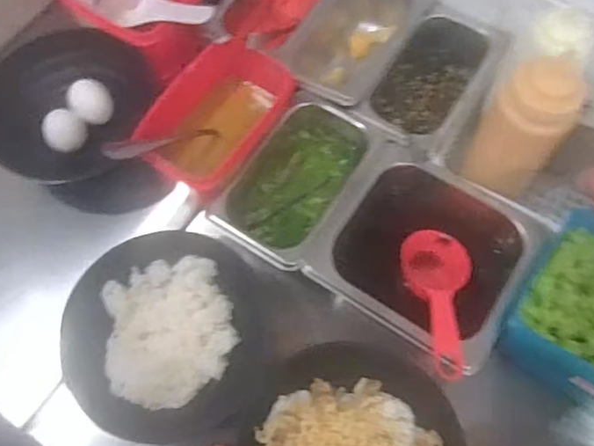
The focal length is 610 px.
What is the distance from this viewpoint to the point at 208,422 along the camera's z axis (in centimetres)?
52.6

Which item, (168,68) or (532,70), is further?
(168,68)

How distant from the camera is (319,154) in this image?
2.093 feet

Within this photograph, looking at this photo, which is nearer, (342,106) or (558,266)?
(558,266)

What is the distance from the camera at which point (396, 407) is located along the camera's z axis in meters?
0.53

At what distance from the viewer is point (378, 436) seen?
498 mm

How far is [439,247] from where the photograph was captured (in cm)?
60.1

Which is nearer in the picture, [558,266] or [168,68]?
[558,266]

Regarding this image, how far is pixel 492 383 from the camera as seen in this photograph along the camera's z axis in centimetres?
59.1

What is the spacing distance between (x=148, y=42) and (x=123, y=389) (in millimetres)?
352

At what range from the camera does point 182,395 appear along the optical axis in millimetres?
533

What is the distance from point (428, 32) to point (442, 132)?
0.14m

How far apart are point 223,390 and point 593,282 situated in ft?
1.11

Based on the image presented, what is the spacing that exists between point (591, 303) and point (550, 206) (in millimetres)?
138

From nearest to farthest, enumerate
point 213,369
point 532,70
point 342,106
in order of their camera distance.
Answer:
point 532,70
point 213,369
point 342,106

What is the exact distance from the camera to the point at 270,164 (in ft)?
2.06

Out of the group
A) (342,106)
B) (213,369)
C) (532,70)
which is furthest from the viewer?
(342,106)

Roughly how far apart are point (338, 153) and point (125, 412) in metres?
0.33

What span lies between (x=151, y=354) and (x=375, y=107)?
344 mm

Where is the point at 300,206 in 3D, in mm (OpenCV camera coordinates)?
(3, -17, 619)

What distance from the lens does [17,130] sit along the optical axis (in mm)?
657

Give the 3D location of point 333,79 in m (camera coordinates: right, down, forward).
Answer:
(0.042, -0.164, 0.701)

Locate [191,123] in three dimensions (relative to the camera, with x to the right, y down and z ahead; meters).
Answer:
(-0.110, -0.104, 0.637)
